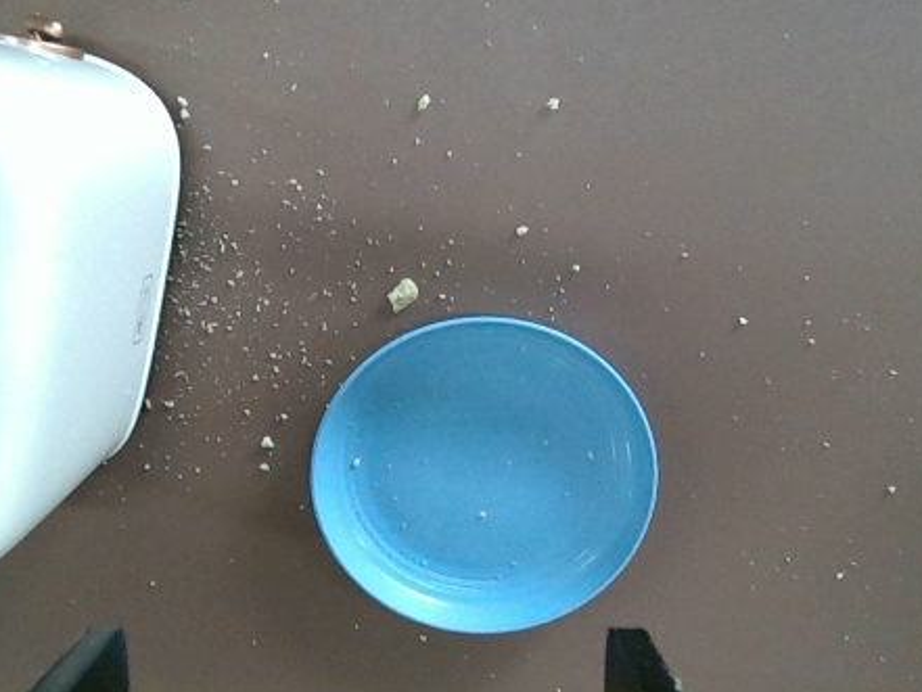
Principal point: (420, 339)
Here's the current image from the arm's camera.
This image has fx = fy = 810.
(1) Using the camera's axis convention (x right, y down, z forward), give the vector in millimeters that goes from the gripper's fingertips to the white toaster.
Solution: (-137, -121, 120)
